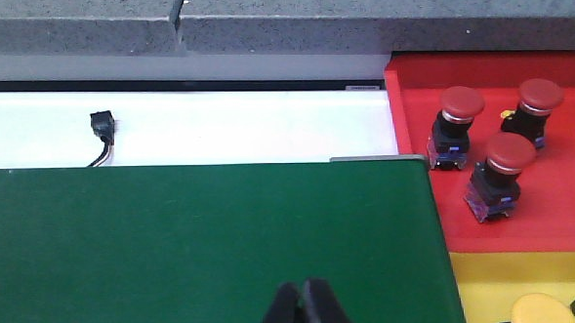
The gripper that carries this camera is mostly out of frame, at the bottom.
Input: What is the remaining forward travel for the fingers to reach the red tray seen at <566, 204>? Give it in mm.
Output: 305mm
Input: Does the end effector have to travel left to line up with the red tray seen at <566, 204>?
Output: no
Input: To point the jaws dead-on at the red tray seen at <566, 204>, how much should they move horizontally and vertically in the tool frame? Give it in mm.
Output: 233mm right, 95mm down
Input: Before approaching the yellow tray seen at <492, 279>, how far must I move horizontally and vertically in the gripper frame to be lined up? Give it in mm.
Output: 148mm right, 132mm down
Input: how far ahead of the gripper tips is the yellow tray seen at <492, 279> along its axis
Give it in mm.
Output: 237mm
